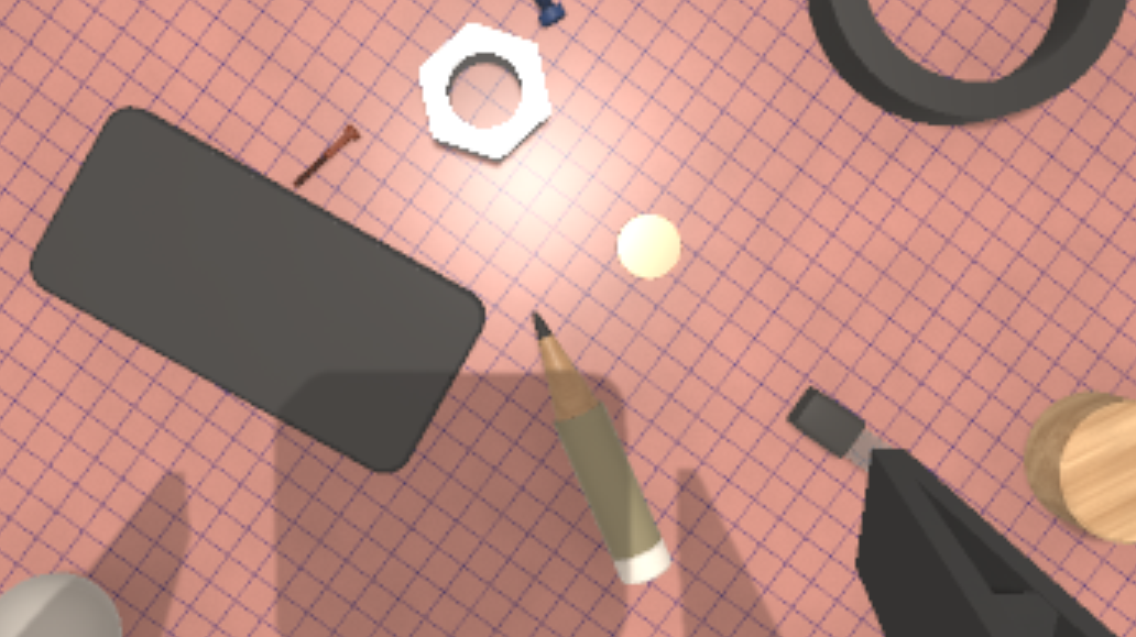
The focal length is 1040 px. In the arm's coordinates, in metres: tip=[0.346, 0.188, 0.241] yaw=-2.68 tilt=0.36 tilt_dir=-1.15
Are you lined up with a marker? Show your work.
Marker: at (602, 467)
Where the gripper would land: (476, 340)
Offset right in the picture ≈ 0.041 m
Offset up in the picture ≈ -0.041 m
Picture right, in the arm's axes = (cos(yaw), sin(yaw)) = (cos(-2.68), sin(-2.68)) = (-0.895, -0.445)
Picture up, in the arm's axes = (-sin(yaw), cos(yaw)) = (0.445, -0.895)
Move = offset right × picture right + offset up × picture up = 0.041 × (-0.895, -0.445) + (-0.041) × (0.445, -0.895) = (-0.055, 0.018) m
New position = tip + move = (0.346, 0.188) + (-0.055, 0.018) = (0.291, 0.206) m
Distance to move = √((-0.055)² + 0.018²) = 0.058 m
Lined up (within 0.02 m)? 0.058 ≥ 0.02, so no
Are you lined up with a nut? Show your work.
Nut: at (473, 54)
Where the gripper would land: (476, 340)
Offset right in the picture ≈ 0.001 m
Offset up in the picture ≈ 0.093 m
Picture right, in the arm's axes = (cos(yaw), sin(yaw)) = (cos(-2.68), sin(-2.68)) = (-0.895, -0.445)
Picture up, in the arm's axes = (-sin(yaw), cos(yaw)) = (0.445, -0.895)
Move = offset right × picture right + offset up × picture up = 0.001 × (-0.895, -0.445) + 0.093 × (0.445, -0.895) = (0.040, -0.084) m
New position = tip + move = (0.346, 0.188) + (0.040, -0.084) = (0.386, 0.104) m
Distance to move = √(0.040² + (-0.084)²) = 0.093 m
Lined up (within 0.02 m)? 0.093 ≥ 0.02, so no
